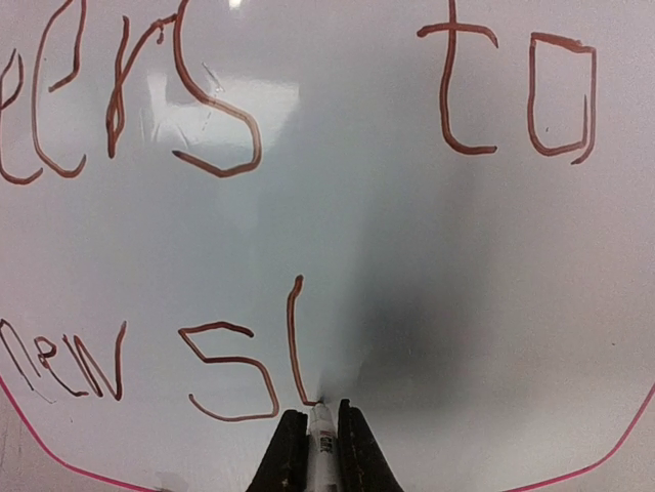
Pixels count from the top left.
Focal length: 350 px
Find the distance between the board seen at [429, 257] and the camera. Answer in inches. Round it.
4

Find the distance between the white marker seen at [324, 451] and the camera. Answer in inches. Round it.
3

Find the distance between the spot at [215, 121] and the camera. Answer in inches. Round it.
4

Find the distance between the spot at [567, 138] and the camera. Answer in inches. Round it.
4

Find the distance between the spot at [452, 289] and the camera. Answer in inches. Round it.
5

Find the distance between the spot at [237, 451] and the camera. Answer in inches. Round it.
6

